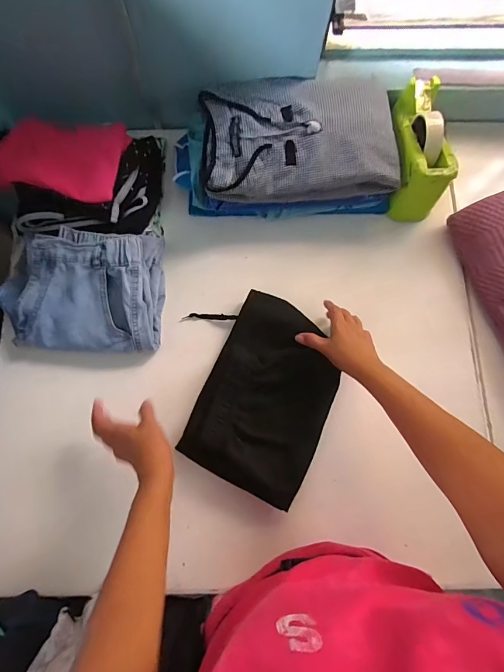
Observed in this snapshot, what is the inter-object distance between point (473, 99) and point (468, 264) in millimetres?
653

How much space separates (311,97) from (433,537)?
69.4 centimetres

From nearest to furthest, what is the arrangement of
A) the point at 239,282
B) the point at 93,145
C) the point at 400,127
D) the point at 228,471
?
the point at 228,471 → the point at 93,145 → the point at 400,127 → the point at 239,282

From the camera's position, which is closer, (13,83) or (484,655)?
(484,655)

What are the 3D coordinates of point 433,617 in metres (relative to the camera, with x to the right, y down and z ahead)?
(0.128, 0.199, 0.241)

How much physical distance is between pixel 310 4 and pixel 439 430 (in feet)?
1.882

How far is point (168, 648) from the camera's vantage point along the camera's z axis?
1.400 ft

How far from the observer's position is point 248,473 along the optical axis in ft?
1.574

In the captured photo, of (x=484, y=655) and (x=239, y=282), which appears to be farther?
(x=239, y=282)

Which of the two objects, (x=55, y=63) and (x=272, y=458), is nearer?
(x=272, y=458)

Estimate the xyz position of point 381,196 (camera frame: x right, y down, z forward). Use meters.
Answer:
(0.212, -0.229, 0.588)

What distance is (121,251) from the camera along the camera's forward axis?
1.719 ft

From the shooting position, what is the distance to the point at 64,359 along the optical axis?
0.568 m

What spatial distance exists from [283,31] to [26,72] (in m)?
0.407

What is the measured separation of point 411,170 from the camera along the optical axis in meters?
0.557

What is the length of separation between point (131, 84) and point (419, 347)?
67.0cm

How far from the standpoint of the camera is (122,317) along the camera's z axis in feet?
1.749

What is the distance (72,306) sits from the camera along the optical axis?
0.539 meters

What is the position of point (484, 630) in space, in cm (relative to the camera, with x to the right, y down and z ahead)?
(15.3, 19.6, 22.6)

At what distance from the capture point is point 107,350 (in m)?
0.537

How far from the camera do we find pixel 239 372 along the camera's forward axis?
528 mm

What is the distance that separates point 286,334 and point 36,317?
393 mm

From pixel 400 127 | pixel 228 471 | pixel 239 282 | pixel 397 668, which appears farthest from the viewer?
pixel 239 282
